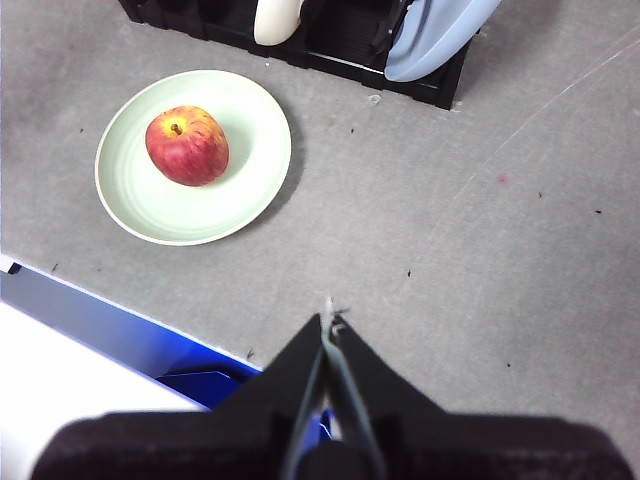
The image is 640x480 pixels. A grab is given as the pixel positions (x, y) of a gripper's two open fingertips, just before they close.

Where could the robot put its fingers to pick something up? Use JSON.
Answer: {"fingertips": [[150, 175], [230, 124]]}

